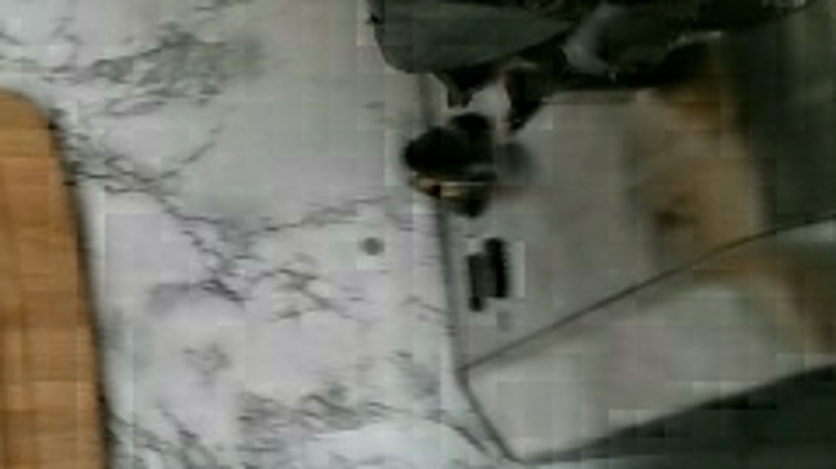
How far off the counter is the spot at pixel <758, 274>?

It's 153 millimeters up.

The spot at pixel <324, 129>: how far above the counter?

It's 0 millimeters up.

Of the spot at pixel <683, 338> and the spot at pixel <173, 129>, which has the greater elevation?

The spot at pixel <683, 338> is higher.

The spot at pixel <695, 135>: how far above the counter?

Its height is 147 millimeters.

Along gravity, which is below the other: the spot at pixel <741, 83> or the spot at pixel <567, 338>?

It's the spot at pixel <567, 338>.

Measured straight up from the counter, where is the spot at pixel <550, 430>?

It's 58 millimeters up.

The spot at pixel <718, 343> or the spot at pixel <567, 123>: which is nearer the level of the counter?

The spot at pixel <567, 123> is lower.

